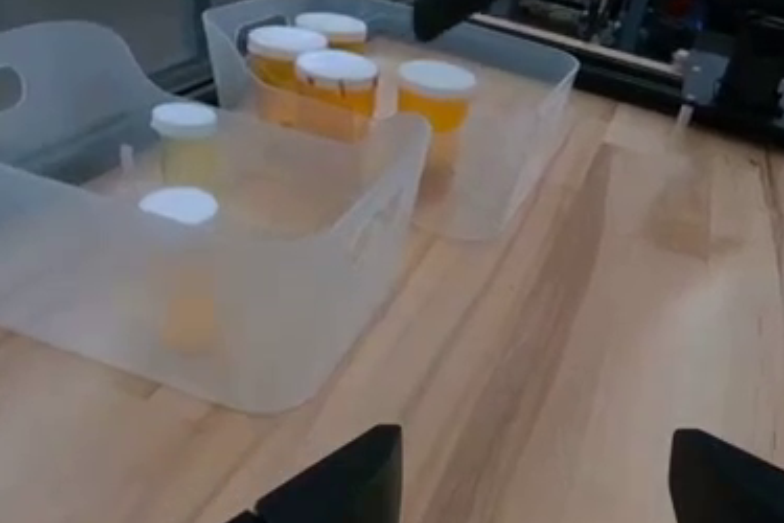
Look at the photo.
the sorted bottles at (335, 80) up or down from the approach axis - up
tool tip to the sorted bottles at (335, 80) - 0.312 m
